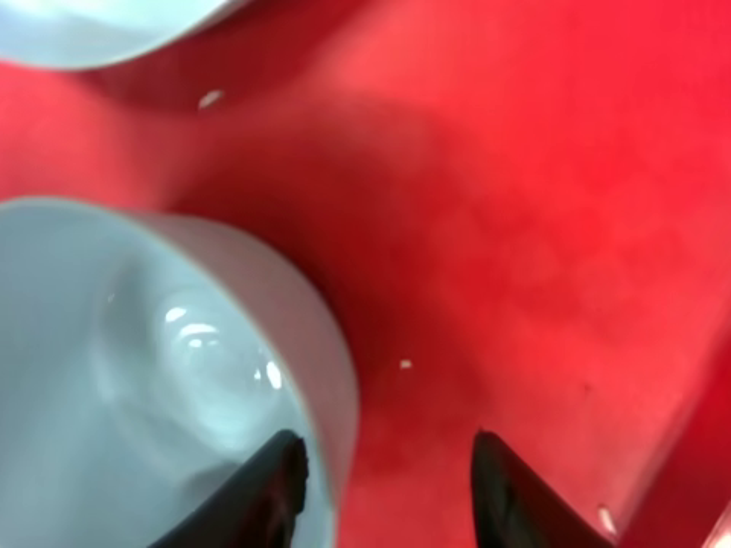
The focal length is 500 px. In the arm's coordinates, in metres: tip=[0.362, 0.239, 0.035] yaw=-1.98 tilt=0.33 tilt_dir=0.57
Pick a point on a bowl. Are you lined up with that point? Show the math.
Bowl: pixel (127, 343)
Going straight down, the gripper lands at: (427, 366)
Error right in the picture ≈ -0.096 m
Error up in the picture ≈ -0.003 m
Picture right, in the arm's axes = (cos(yaw), sin(yaw)) = (cos(-1.98), sin(-1.98)) = (-0.398, -0.917)
Picture up, in the arm's axes = (-sin(yaw), cos(yaw)) = (0.917, -0.398)
Move = error right × picture right + error up × picture up = -0.096 × (-0.398, -0.917) + (-0.003) × (0.917, -0.398) = (0.035, 0.089) m
New position = tip + move = (0.362, 0.239) + (0.035, 0.089) = (0.397, 0.328) m
Distance to move = √(0.035² + 0.089²) = 0.096 m
Lined up (within 0.02 m)? 0.096 ≥ 0.02, so no
